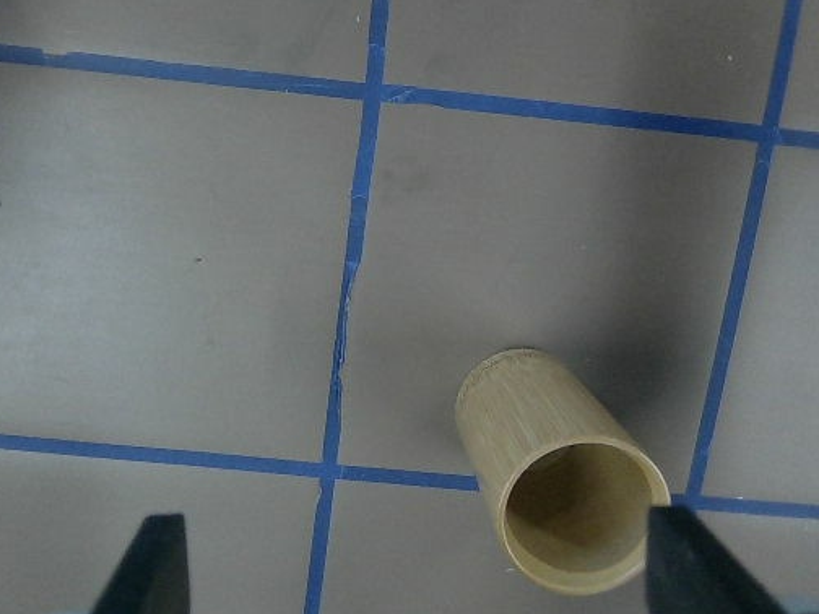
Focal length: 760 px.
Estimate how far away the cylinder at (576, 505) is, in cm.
42.0
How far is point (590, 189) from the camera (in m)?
0.45
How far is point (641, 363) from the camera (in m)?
0.47
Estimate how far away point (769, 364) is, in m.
0.48
